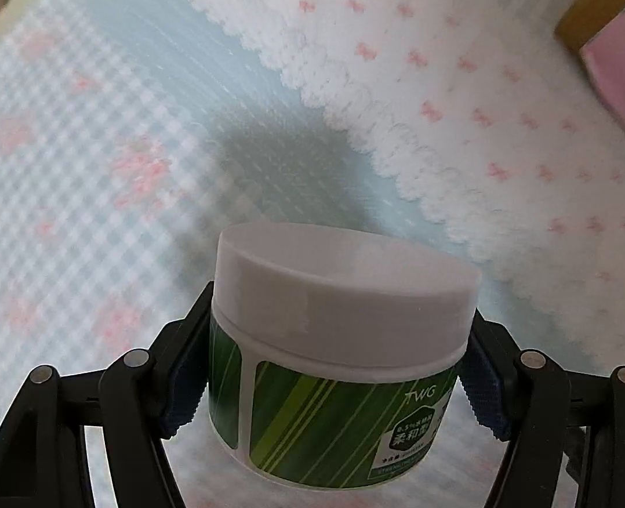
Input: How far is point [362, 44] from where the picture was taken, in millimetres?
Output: It's 198 millimetres away.
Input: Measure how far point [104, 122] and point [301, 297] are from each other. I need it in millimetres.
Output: Somewhere around 218 millimetres.
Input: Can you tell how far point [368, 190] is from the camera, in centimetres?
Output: The depth is 19.8 centimetres.
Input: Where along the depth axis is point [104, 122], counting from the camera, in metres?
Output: Somewhere near 0.205 metres.
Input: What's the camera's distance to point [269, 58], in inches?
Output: Roughly 7.9 inches.
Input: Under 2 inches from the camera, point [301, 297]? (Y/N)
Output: N
